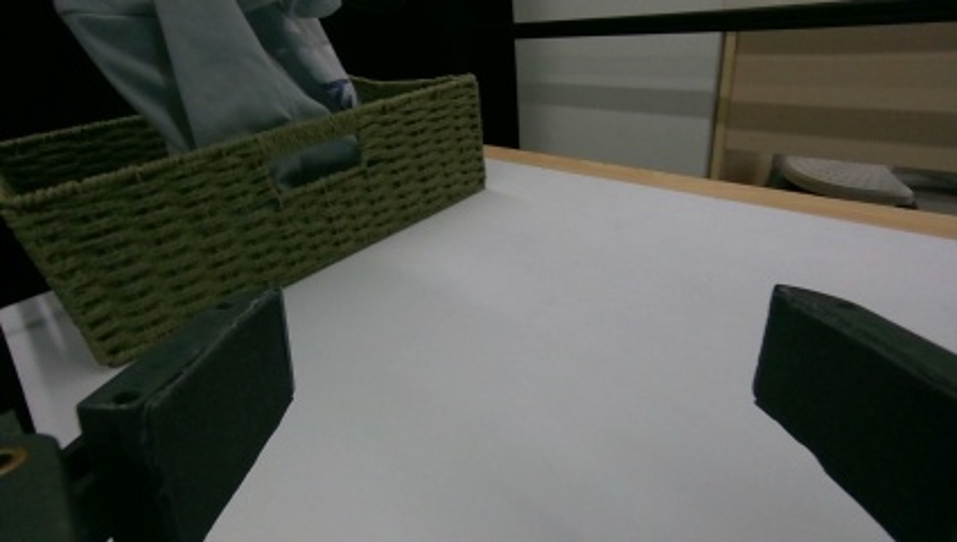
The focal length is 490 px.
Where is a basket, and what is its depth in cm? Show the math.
Pixel: (260, 204)
Endpoints: (29, 258), (484, 174)
Apparent size = √((484 − 29)² + (258 − 174)²) = 463 px
Real size ≈ 37.4 cm
Depth = focal length × real size / apparent size = 490 × 37.4 / 463 = 39.6 cm
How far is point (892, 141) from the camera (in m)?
1.171
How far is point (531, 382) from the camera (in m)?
0.271
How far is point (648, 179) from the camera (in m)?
0.539
